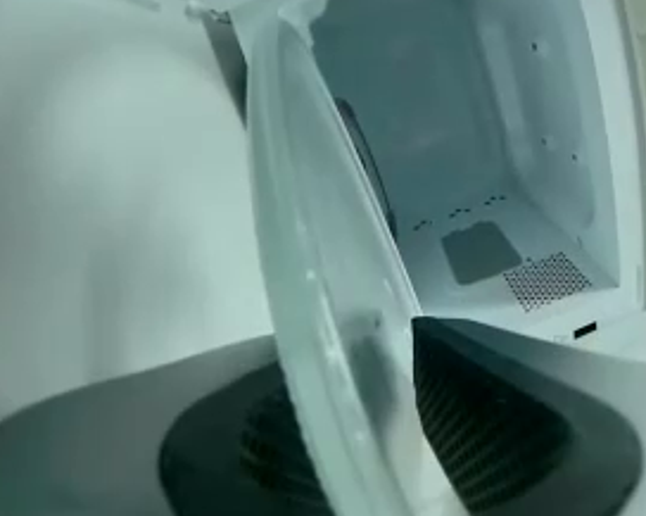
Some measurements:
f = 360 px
By my estimate, point (537, 357) is 3.1 inches from the camera.
The range from the camera to point (86, 86) is 4.1 inches.
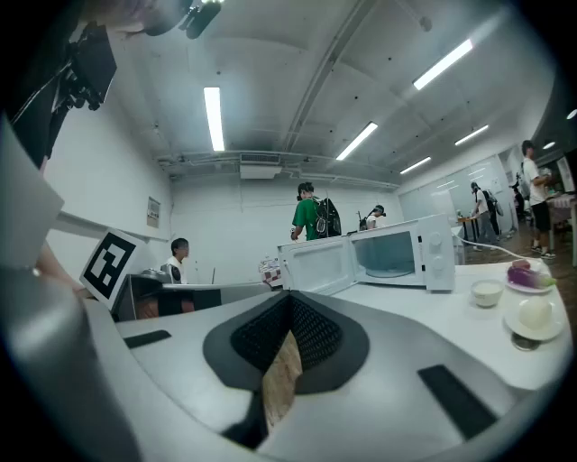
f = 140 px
By my estimate, point (358, 245) is 26.6 inches from the camera.
The range from the camera to point (297, 103) is 78.9 inches.
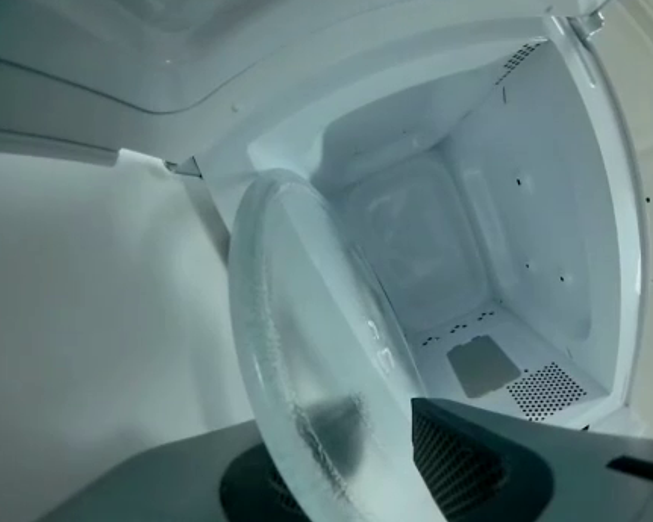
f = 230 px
By my estimate, point (474, 398) is 7.3 inches from the camera.
The range from the camera to point (315, 85) is 3.5 inches.
